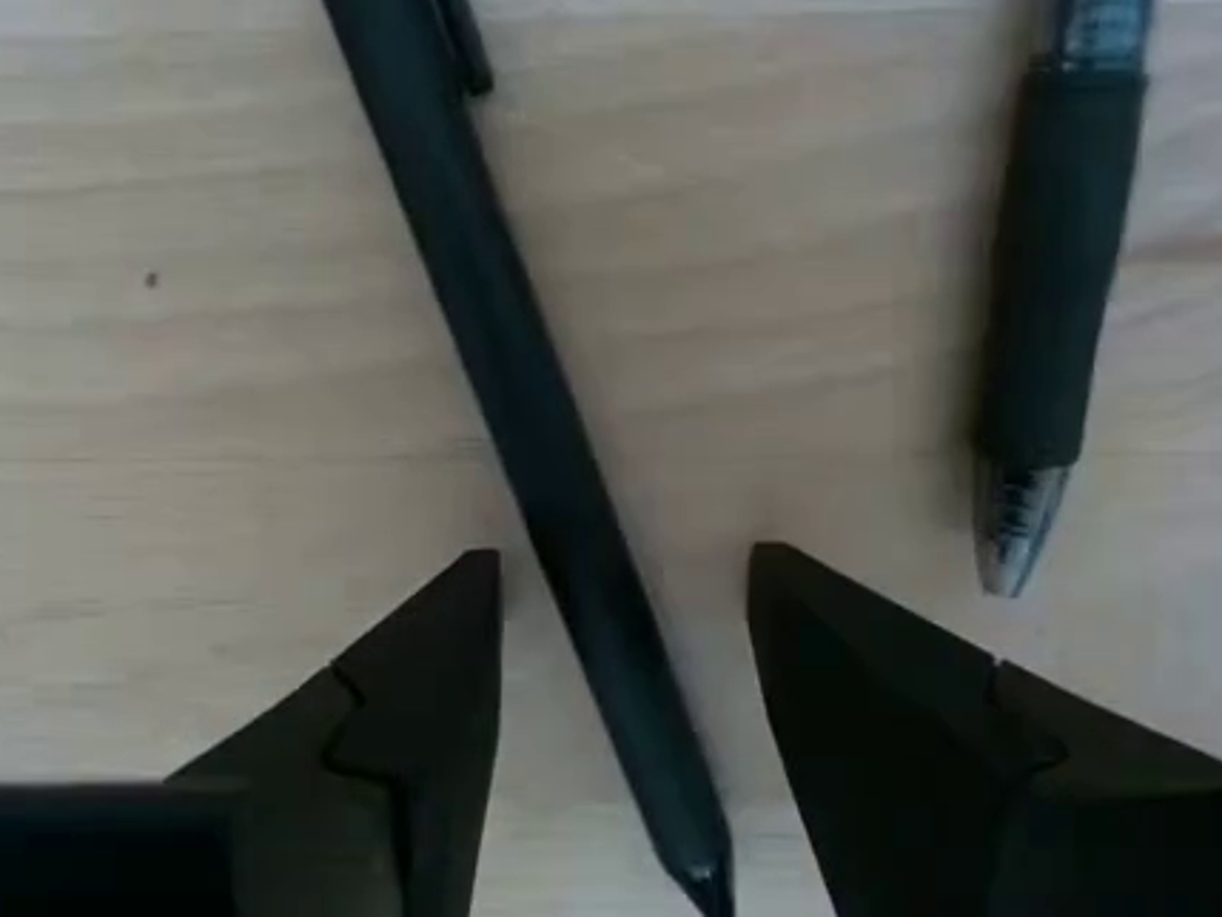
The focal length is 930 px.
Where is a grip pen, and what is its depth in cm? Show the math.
Pixel: (1069, 266)
Edge pixels: (995, 229), (1118, 249)
Size in pixels = √((1118 − 995)² + (249 − 229)²) = 125 px
Physical size ≈ 1.2 cm
Depth = focal length × physical size / size in pixels = 930 × 1.2 / 125 = 8.9 cm
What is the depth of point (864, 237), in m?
0.099
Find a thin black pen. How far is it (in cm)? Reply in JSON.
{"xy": [502, 320], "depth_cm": 10.0}
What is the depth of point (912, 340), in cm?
10.2
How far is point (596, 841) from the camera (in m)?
0.122
